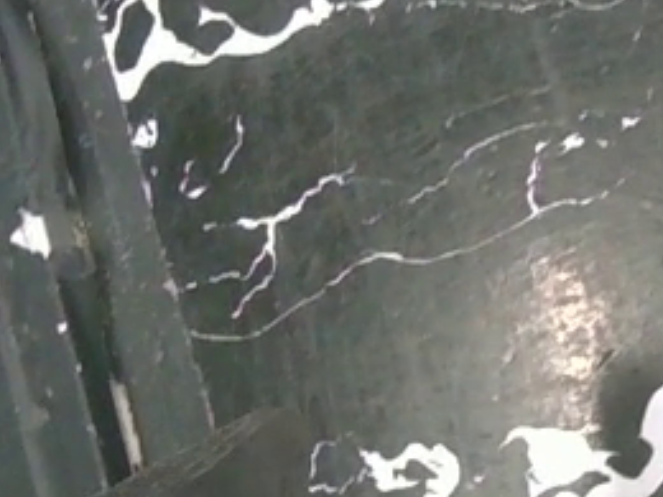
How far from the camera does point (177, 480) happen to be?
120mm

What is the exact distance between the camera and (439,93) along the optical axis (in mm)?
255

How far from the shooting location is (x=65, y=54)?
30.5cm

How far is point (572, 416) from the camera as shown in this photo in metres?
0.236

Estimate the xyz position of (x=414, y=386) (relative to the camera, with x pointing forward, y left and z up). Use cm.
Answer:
(25.3, -2.0, -3.1)

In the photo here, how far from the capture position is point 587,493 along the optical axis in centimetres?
23.4

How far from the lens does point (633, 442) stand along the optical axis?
9.04 inches

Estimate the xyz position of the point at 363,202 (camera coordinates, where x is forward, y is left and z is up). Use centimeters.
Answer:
(26.2, -0.9, 1.0)

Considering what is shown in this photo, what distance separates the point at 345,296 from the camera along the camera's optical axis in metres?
0.262

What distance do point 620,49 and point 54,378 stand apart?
0.162 m

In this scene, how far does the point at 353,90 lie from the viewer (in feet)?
0.869

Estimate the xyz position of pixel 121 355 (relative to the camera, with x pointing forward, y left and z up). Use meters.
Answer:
(0.293, 0.049, -0.027)

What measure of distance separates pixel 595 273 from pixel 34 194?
14.8 cm

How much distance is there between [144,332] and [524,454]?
101 mm

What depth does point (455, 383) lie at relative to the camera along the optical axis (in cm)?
24.9
